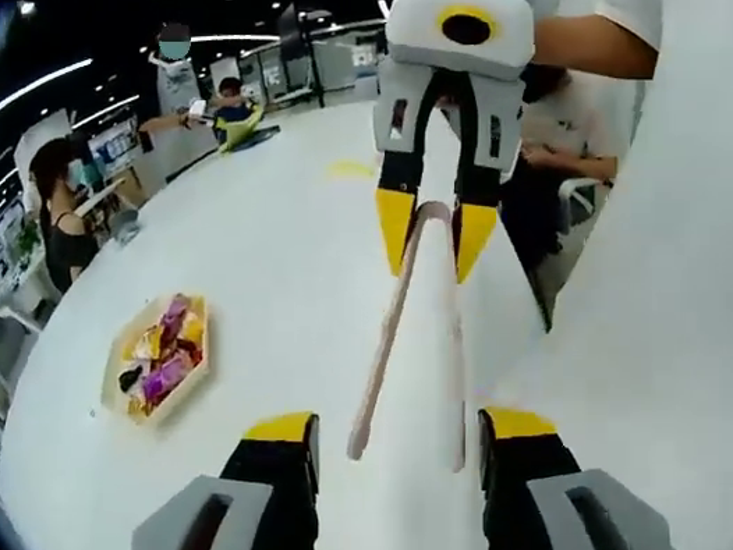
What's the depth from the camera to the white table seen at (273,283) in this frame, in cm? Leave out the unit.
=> 39.4
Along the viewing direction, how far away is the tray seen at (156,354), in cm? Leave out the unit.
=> 28.9
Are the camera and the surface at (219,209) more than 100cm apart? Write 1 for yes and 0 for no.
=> 0
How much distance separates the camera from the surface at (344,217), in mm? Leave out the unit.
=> 492
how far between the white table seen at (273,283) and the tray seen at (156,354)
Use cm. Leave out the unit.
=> 19.1
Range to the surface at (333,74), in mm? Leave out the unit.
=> 4602
